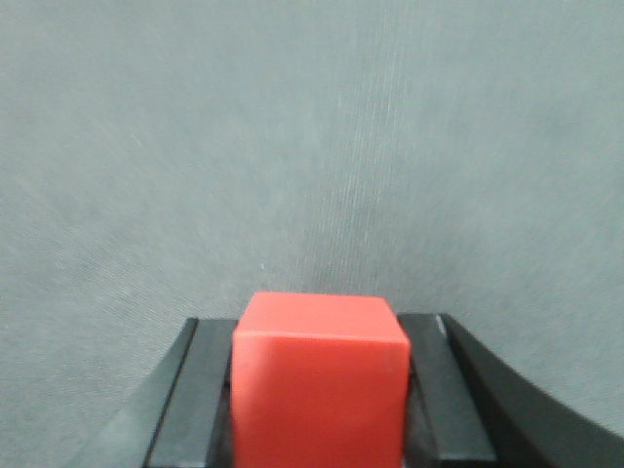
Query: Of the spot at pixel (429, 20) and the spot at pixel (58, 260), which sits deeper in the scene?
(A) the spot at pixel (58, 260)
(B) the spot at pixel (429, 20)
Result: B
Query: Checking: how far is the spot at pixel (67, 173) from my camera right now?
(A) 0.317 m
(B) 1.047 m
(C) 1.904 m
(D) 0.576 m
Result: A
Query: Pick the farther one: the spot at pixel (9, 313) or the spot at pixel (114, 87).
(A) the spot at pixel (114, 87)
(B) the spot at pixel (9, 313)
Result: A
Query: hey which is further back, the spot at pixel (243, 67) or the spot at pixel (522, 369)
(A) the spot at pixel (522, 369)
(B) the spot at pixel (243, 67)
Result: B
Query: How far does the spot at pixel (67, 173) sit from the spot at pixel (522, 369)?
(A) 0.141 m
(B) 0.300 m
Result: B
